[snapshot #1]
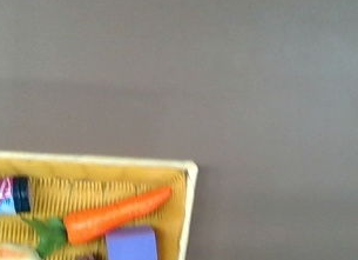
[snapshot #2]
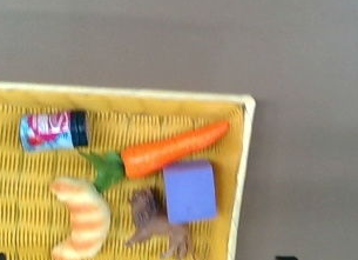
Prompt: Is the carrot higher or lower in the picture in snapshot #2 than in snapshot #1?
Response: higher

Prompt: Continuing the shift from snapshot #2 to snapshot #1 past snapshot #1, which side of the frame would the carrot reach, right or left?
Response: left

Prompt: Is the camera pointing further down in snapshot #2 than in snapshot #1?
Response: yes

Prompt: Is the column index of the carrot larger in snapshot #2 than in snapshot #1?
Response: yes

